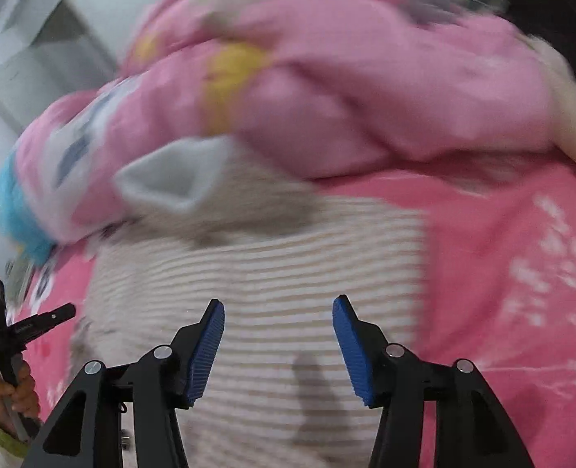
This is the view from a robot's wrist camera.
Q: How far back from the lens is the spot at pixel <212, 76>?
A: Roughly 22 cm.
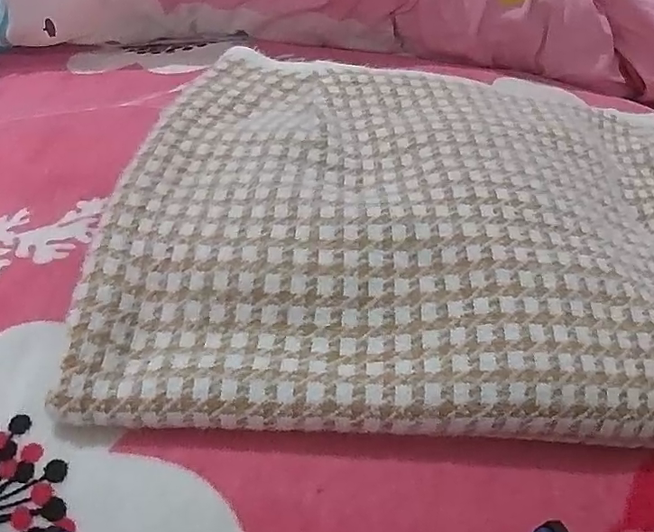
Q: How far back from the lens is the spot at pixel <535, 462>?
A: Roughly 22 cm.
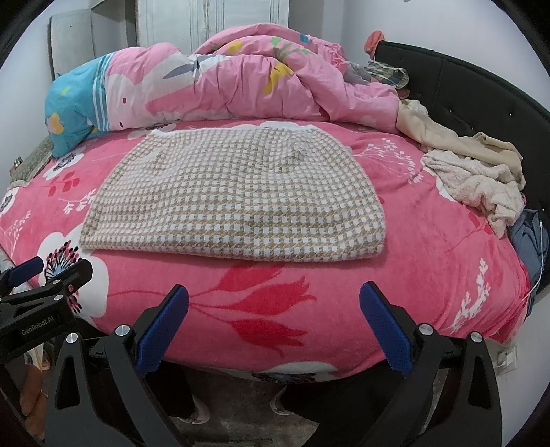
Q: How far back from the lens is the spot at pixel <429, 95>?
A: Roughly 66 cm.
